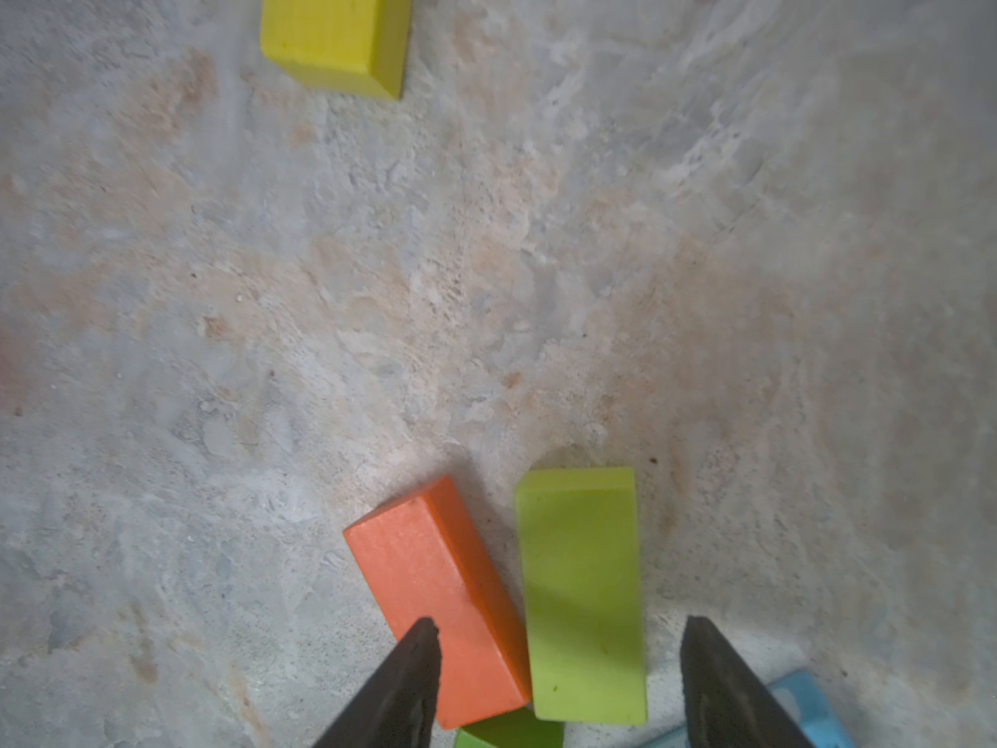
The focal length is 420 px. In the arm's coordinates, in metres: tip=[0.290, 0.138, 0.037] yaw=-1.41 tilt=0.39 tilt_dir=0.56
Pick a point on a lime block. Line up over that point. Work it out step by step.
Lime block: at (579, 596)
Spot straight below the gripper: (570, 602)
Offset right in the picture ≈ 0.002 m
Offset up in the picture ≈ 0.002 m
Picture right, in the arm's axes = (cos(yaw), sin(yaw)) = (cos(-1.41), sin(-1.41)) = (0.160, -0.987)
Picture up, in the arm's axes = (-sin(yaw), cos(yaw)) = (0.987, 0.160)
Move = offset right × picture right + offset up × picture up = 0.002 × (0.160, -0.987) + 0.002 × (0.987, 0.160) = (0.002, -0.002) m
Target = tip + move = (0.290, 0.138) + (0.002, -0.002) = (0.292, 0.136) m
Distance to move = √(0.002² + (-0.002)²) = 0.003 m
Lined up before the move (within 0.02 m)? 0.003 < 0.02, so yes
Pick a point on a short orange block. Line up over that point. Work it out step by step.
Short orange block: at (439, 603)
Spot straight below the gripper: (570, 602)
Offset right in the picture ≈ -0.035 m
Offset up in the picture ≈ -0.004 m
Picture right, in the arm's axes = (cos(yaw), sin(yaw)) = (cos(-1.41), sin(-1.41)) = (0.160, -0.987)
Picture up, in the arm's axes = (-sin(yaw), cos(yaw)) = (0.987, 0.160)
Move = offset right × picture right + offset up × picture up = -0.035 × (0.160, -0.987) + (-0.004) × (0.987, 0.160) = (-0.010, 0.034) m
Target = tip + move = (0.290, 0.138) + (-0.010, 0.034) = (0.280, 0.172) m
Distance to move = √((-0.010)² + 0.034²) = 0.035 m
Lined up before the move (within 0.02 m)? 0.035 ≥ 0.02, so no
